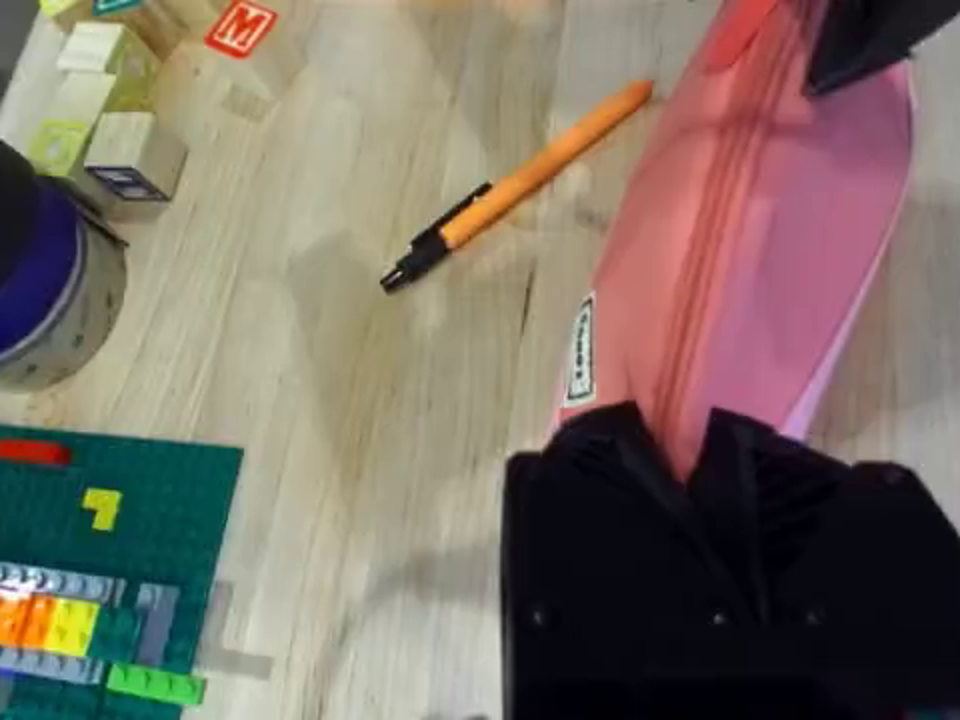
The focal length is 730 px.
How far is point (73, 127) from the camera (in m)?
0.346
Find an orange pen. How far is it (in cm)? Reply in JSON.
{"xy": [495, 199], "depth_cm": 30.6}
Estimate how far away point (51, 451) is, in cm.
31.1
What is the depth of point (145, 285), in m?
0.343
